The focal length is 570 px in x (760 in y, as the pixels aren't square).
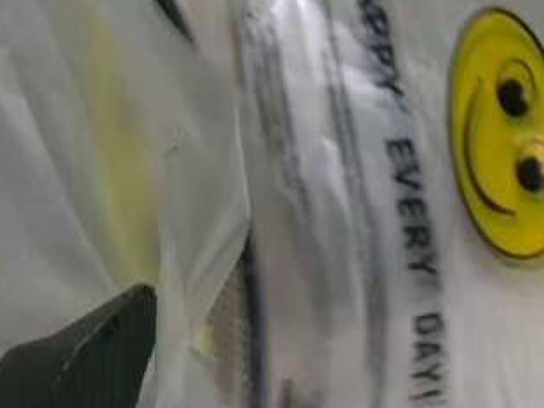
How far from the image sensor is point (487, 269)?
0.26 meters

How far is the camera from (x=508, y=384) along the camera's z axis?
205 mm

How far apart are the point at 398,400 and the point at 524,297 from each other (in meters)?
0.07

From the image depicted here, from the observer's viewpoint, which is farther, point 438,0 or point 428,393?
point 438,0

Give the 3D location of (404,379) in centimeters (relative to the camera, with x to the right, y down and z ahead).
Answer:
(5.9, 5.8, 23.9)

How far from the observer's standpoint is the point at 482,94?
29.0 cm

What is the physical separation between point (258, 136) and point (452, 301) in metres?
0.13

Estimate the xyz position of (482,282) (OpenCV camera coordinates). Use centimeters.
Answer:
(10.0, 2.7, 25.7)

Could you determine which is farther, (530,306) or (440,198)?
(440,198)

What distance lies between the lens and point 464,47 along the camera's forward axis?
0.30m

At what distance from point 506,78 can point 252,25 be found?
0.14 metres

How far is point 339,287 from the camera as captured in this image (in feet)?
0.98

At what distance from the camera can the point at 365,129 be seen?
30.8 cm

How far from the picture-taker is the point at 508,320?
0.759ft

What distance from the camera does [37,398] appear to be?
8.5 cm

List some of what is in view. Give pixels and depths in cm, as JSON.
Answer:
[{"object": "hanging bag", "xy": [513, 221], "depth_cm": 26.2}]

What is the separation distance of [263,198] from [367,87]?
0.240 ft
